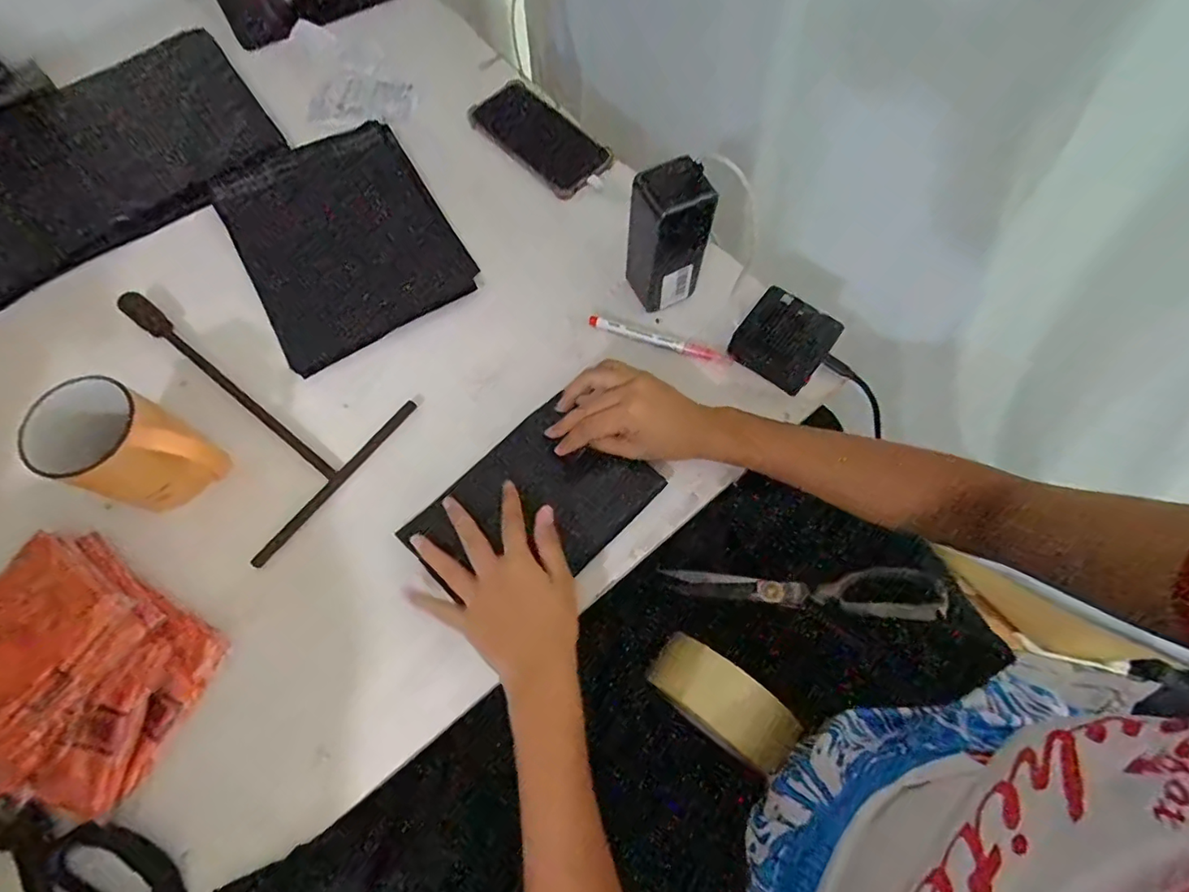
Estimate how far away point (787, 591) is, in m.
0.49
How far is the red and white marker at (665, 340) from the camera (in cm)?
51.7
